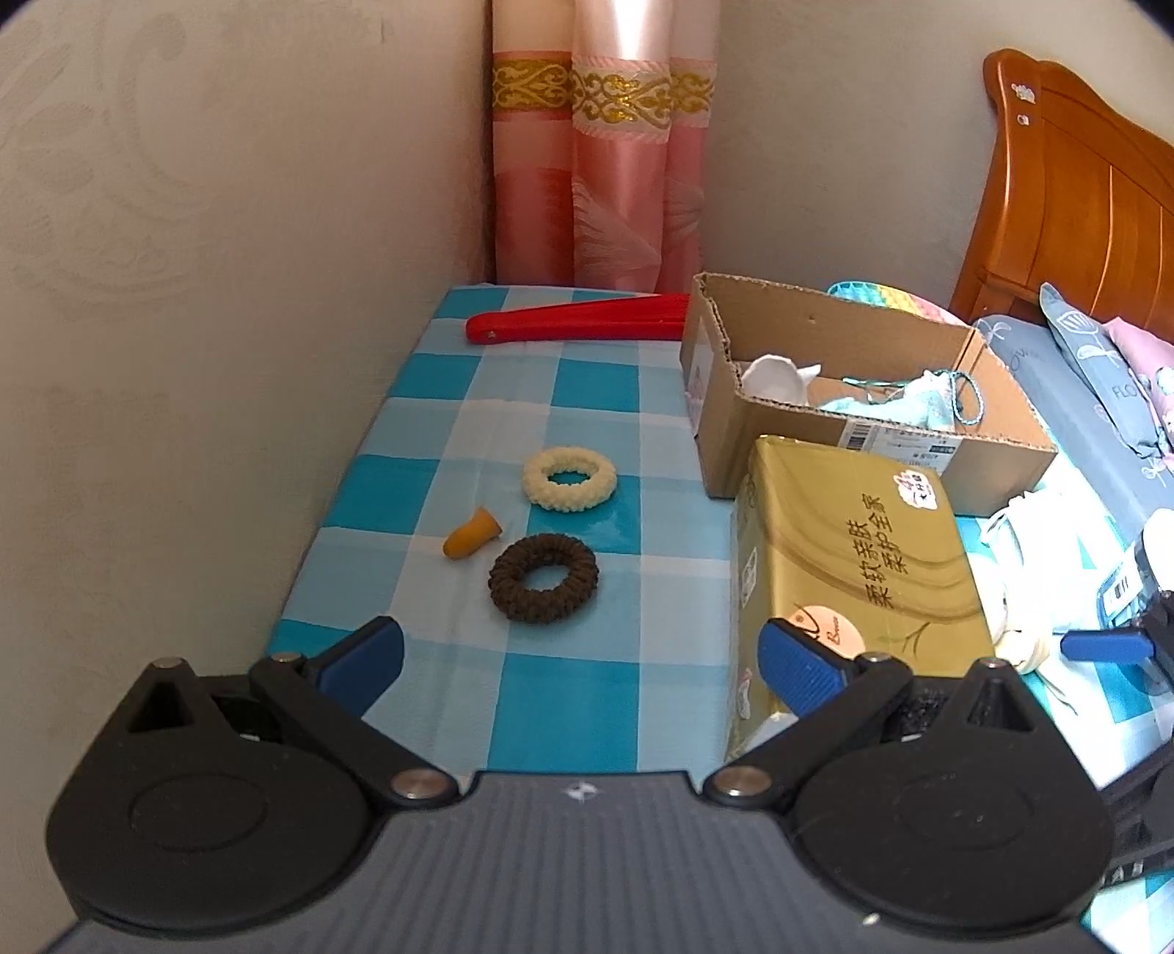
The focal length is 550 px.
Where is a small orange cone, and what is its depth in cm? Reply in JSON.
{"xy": [471, 534], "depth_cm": 24.8}
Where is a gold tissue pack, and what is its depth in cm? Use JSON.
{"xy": [851, 558], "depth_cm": 17.9}
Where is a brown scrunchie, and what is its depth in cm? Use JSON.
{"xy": [542, 578], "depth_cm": 24.5}
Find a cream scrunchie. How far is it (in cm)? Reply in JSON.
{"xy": [570, 479], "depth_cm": 28.9}
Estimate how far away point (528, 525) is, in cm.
26.9
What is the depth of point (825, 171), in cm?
89.9
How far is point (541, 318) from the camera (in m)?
0.397
